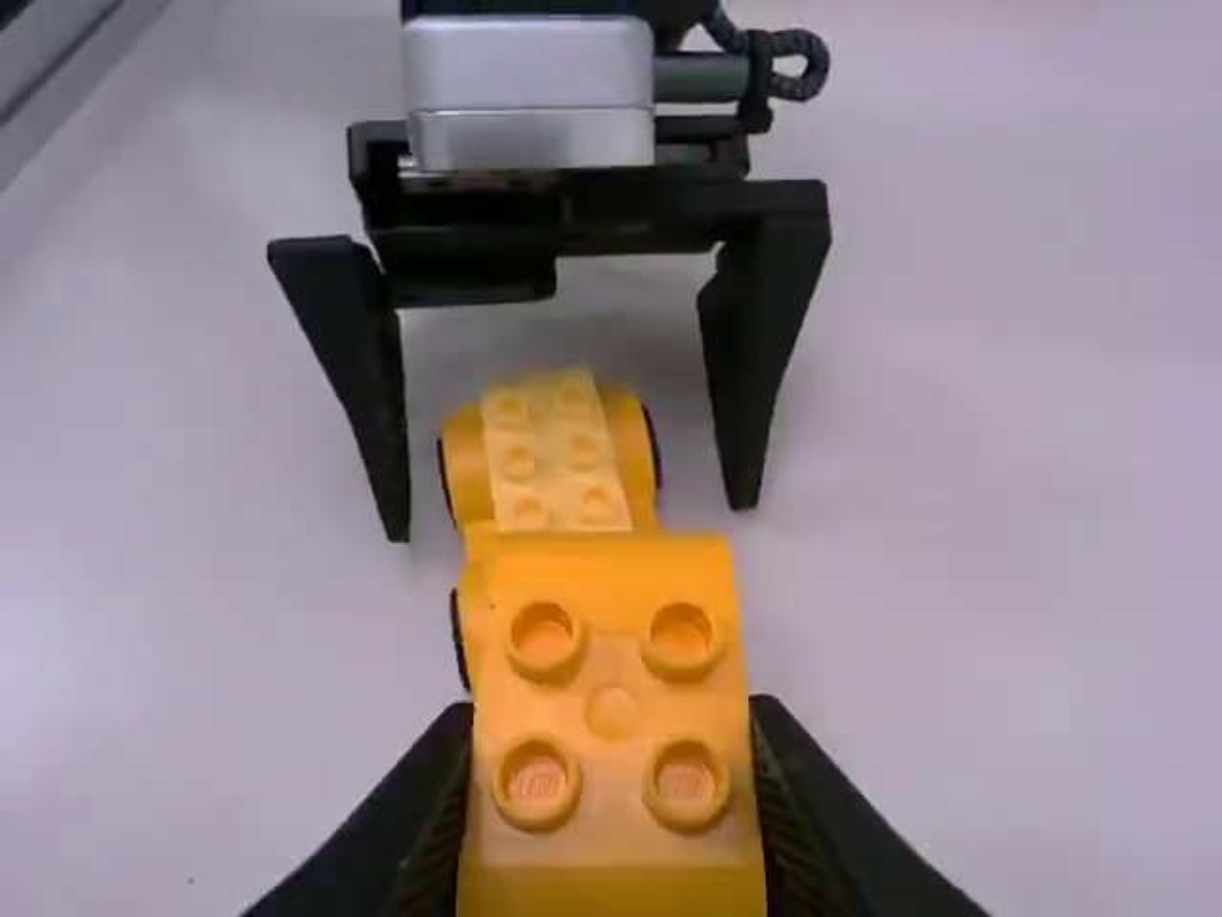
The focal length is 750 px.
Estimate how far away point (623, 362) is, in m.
0.26
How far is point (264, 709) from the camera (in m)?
0.19
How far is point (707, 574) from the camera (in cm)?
9.5
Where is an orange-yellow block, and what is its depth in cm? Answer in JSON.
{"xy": [613, 784], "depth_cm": 8.0}
